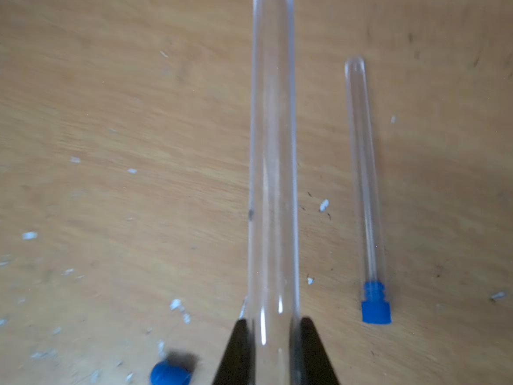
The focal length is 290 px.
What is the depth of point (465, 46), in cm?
20.5
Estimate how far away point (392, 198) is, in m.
0.184
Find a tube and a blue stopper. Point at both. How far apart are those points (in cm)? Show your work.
Tube: pixel (366, 197), depth ~ 18.5 cm
Blue stopper: pixel (375, 307), depth ~ 16.2 cm
Difference in the image plane ~ 5.4 cm
Depth difference = 18.5 - 16.2 = 2.3 cm
Distance = sqrt(difference in the image plane**2 + depth difference**2) = sqrt(5.4**2 + 2.3**2) = 5.9 cm
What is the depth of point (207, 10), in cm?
23.8
